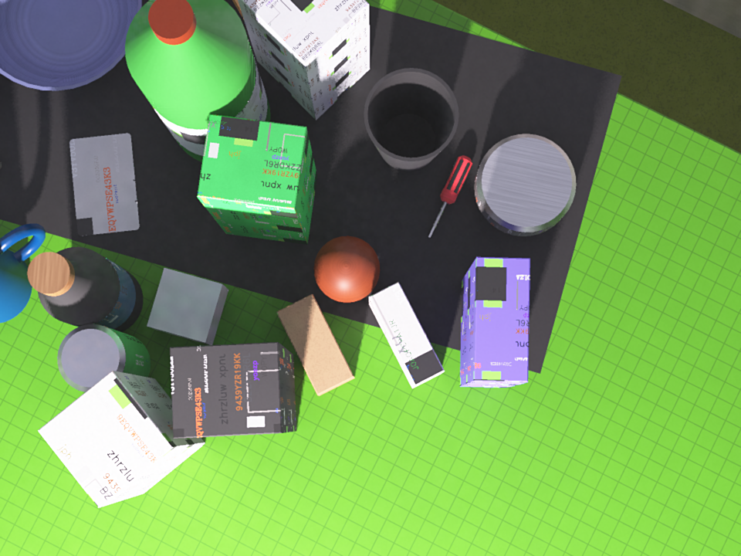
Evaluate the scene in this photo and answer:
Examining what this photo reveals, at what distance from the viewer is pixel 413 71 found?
1147 millimetres

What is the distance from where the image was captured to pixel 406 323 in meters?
1.158

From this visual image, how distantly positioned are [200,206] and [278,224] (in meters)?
0.139

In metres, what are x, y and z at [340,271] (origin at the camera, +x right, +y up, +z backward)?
(-0.025, 0.005, -1.184)

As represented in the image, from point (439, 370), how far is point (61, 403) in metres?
0.333

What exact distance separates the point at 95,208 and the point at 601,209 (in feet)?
1.452

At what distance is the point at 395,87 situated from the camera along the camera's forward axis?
1.176 m

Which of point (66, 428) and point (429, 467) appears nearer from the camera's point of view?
point (66, 428)

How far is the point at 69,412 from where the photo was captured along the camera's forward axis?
1.026 m

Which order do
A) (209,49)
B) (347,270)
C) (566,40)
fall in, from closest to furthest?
(209,49) < (347,270) < (566,40)

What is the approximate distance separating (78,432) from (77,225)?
0.273 metres

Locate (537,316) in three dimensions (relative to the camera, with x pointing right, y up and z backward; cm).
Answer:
(14.5, -3.3, -123.6)

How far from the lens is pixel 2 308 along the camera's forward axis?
118.2cm

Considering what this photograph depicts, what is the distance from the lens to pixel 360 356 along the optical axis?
123.3 cm

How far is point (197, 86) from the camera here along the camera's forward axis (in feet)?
3.284

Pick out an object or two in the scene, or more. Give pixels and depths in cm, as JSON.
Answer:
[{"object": "card", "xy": [104, 184], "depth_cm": 124.7}, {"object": "box", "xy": [119, 437], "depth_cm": 102.4}]

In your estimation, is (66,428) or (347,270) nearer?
(66,428)

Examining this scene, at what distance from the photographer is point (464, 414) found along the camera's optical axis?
1.228 m
